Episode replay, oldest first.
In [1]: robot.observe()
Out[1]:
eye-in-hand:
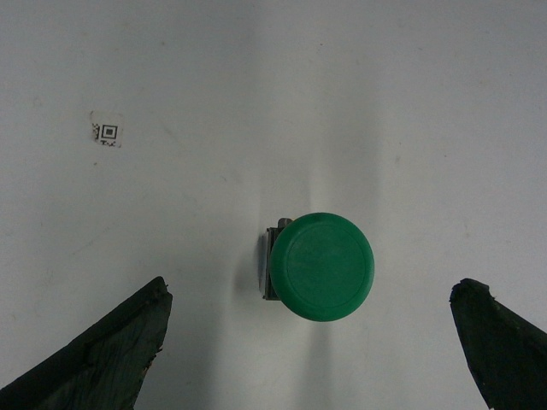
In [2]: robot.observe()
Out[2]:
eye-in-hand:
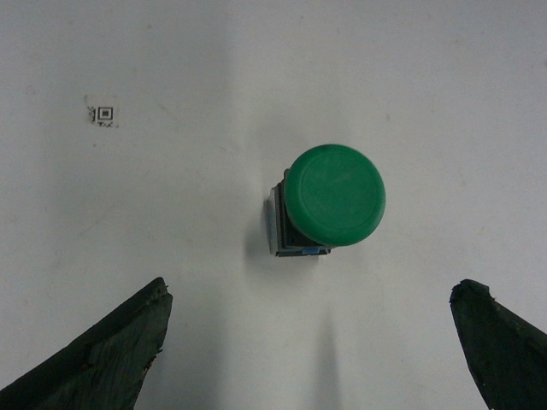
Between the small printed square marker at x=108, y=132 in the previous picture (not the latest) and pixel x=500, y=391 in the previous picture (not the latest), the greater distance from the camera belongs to the small printed square marker at x=108, y=132 in the previous picture (not the latest).
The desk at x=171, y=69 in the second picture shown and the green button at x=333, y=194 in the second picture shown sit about 14 cm from each other.
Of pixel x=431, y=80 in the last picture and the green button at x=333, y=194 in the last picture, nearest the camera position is the green button at x=333, y=194 in the last picture.
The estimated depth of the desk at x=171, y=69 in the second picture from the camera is 20 cm.
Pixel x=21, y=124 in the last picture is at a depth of 18 cm.
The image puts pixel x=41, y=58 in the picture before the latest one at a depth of 19 cm.
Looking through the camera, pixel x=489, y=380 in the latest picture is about 8 cm away.
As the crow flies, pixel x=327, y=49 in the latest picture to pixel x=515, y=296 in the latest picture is 19 cm.
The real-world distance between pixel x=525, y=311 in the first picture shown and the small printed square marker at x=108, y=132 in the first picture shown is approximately 27 cm.
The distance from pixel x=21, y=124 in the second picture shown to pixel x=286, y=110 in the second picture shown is 14 cm.
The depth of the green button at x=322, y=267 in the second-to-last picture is 12 cm.
